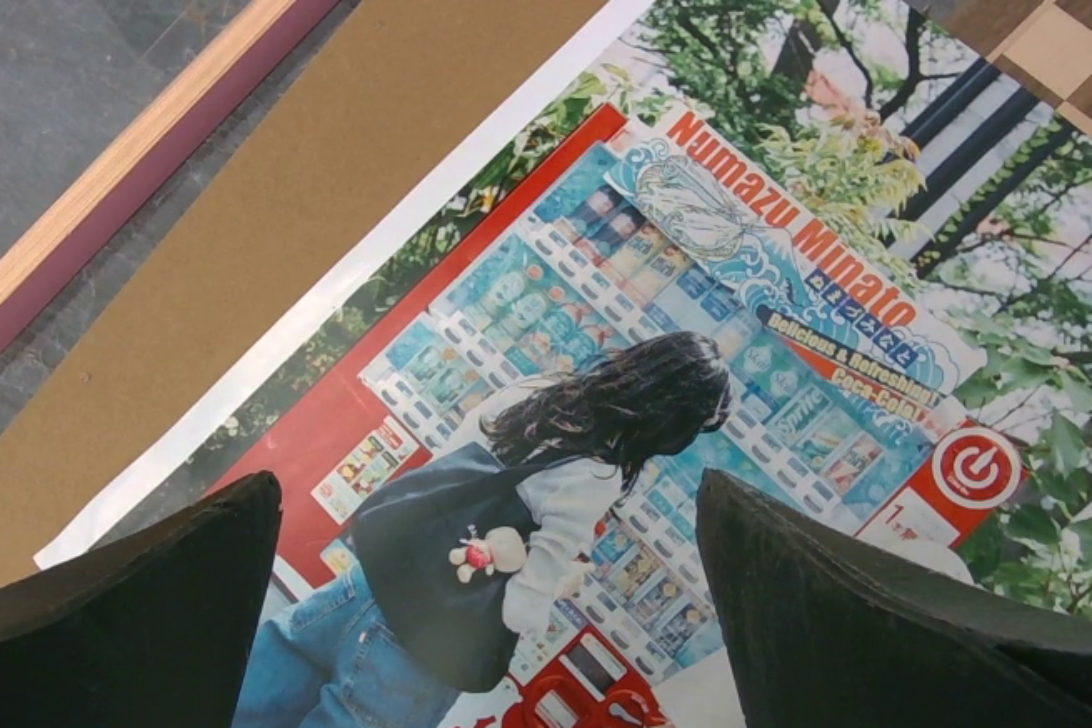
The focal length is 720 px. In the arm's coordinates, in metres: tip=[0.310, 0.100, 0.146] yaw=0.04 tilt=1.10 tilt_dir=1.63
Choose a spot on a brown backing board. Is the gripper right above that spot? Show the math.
Brown backing board: pixel (372, 115)
Going straight down, the gripper lands at: (500, 518)
Gap right in the image: about -0.052 m
Gap up in the image: about 0.164 m
Image right, in the arm's axes = (cos(yaw), sin(yaw)) = (cos(0.04), sin(0.04)) = (0.999, 0.040)
Image up, in the arm's axes = (-sin(yaw), cos(yaw)) = (-0.040, 0.999)
Move = gap right * image right + gap up * image up = -0.052 * (0.999, 0.040) + 0.164 * (-0.040, 0.999) = (-0.059, 0.162) m
Target = tip + move = (0.310, 0.100) + (-0.059, 0.162) = (0.251, 0.262) m
Length of the move = sqrt((-0.059)^2 + 0.162^2) = 0.172 m
Lined up (within 0.02 m)? 0.172 >= 0.02, so no
